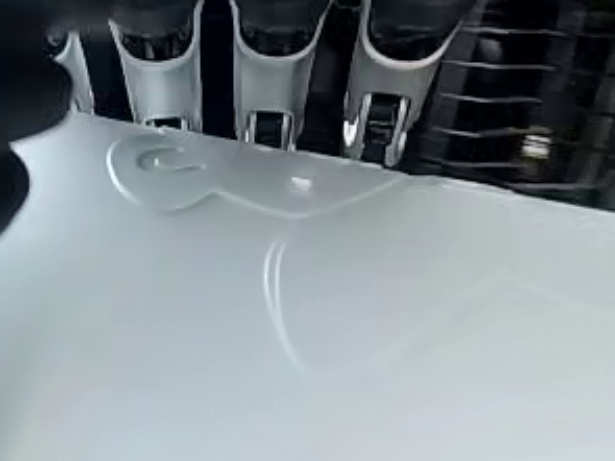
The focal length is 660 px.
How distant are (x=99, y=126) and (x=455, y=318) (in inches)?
2.83

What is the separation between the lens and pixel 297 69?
0.14 meters

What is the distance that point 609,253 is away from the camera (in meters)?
0.12

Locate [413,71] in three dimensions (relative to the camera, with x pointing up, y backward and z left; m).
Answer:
(0.029, -0.126, -0.019)

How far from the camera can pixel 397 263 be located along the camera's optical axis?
0.12m

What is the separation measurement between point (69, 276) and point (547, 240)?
0.08m

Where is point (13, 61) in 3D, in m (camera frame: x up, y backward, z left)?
(0.015, -0.056, 0.027)

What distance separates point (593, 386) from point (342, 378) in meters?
0.04

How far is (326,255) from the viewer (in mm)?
114

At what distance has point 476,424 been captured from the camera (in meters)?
0.11

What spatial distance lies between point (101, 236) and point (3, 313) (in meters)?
0.02

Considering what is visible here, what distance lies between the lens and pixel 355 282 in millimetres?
113

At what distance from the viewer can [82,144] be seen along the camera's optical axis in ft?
0.38

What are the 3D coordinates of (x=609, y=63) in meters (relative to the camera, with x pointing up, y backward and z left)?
(0.083, -0.360, -0.148)

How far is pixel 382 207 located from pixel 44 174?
6.0 centimetres

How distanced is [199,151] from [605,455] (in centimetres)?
8.4

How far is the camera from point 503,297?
0.382ft

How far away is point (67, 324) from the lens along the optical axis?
0.322ft
